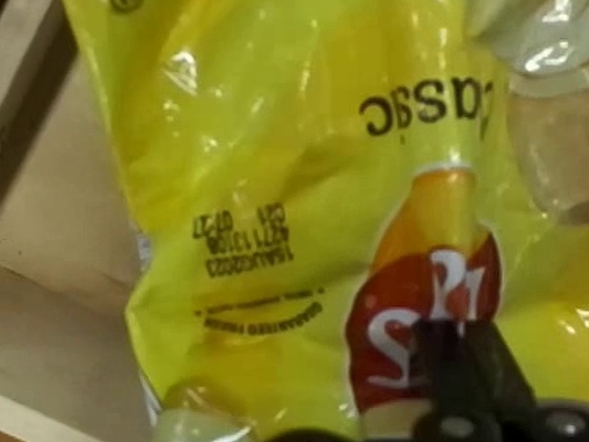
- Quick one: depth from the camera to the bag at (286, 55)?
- That's 6.3 inches.
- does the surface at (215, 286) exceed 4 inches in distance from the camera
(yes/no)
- Yes
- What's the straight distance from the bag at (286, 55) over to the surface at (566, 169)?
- The distance is about 2.1 inches.
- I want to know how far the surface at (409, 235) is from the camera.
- The surface at (409, 235) sits about 6.4 inches away.
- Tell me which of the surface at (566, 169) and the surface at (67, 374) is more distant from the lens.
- The farther one is the surface at (67, 374).
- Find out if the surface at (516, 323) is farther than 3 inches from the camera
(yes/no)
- Yes
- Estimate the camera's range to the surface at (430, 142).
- Roughly 6.3 inches from the viewpoint.
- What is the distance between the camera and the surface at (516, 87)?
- I'd estimate 6.5 inches.
